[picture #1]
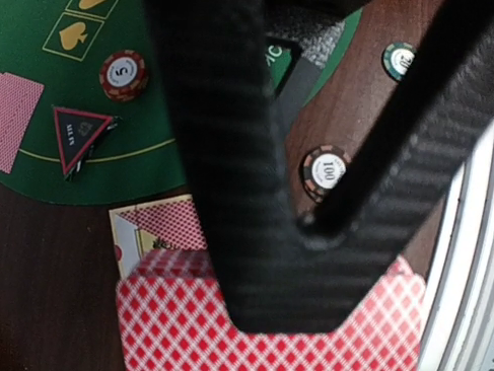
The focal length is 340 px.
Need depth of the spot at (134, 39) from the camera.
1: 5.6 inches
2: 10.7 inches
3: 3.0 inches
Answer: 2
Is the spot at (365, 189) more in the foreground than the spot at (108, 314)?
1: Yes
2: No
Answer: 1
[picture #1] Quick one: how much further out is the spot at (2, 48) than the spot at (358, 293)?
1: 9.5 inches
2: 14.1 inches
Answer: 1
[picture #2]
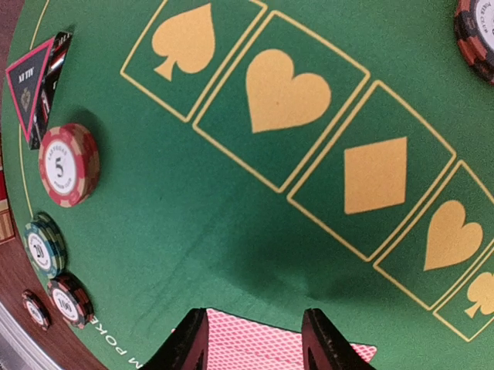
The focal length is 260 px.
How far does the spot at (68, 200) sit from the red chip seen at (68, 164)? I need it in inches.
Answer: 0.7 inches.
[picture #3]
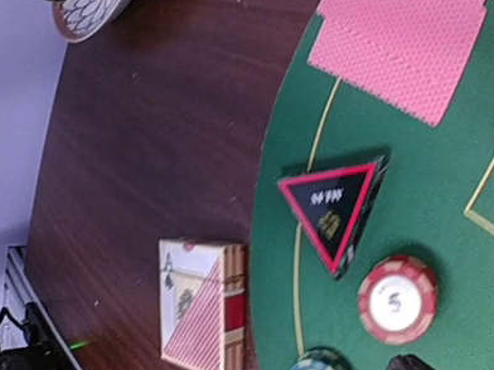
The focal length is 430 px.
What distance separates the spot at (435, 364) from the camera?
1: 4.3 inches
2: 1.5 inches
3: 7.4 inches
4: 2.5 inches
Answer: 3
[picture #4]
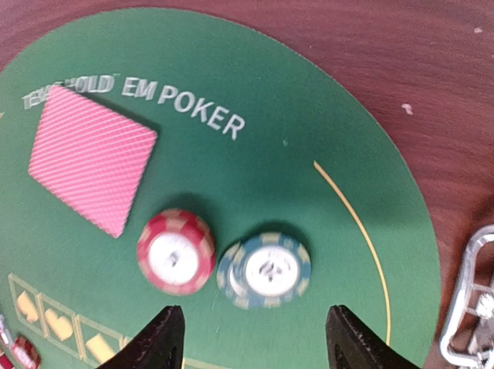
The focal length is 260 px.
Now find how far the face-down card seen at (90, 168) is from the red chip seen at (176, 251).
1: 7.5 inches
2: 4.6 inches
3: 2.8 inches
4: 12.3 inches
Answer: 3
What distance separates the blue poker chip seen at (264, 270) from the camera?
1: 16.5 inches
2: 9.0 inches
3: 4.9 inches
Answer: 3
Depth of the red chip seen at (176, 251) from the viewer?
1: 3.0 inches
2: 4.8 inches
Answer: 2
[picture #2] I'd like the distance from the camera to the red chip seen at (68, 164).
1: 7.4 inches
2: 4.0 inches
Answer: 2
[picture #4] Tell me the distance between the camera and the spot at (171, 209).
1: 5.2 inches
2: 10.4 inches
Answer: 1
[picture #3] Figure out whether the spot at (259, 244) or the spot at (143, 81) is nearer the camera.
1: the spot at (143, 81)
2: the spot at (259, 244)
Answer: 2
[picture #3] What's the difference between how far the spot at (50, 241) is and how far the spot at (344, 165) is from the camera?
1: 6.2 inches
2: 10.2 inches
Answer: 2
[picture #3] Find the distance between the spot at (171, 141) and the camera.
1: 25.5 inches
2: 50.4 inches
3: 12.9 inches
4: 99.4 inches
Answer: 3
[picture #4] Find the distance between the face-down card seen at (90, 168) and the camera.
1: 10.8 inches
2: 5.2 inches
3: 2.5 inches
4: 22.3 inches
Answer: 2
